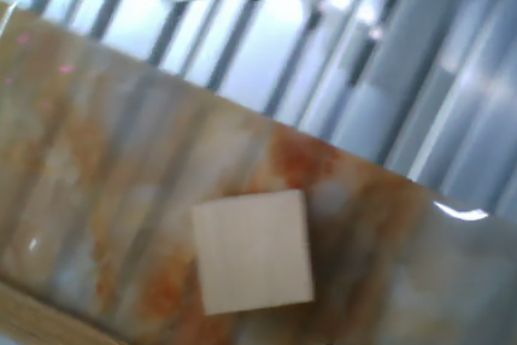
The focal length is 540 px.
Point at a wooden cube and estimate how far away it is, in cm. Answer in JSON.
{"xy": [254, 252], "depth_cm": 29.3}
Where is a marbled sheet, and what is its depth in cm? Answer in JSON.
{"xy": [468, 292], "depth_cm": 35.9}
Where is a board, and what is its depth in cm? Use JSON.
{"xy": [58, 335], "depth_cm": 34.2}
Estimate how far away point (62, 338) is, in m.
0.343
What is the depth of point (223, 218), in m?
0.292
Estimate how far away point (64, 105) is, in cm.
34.5
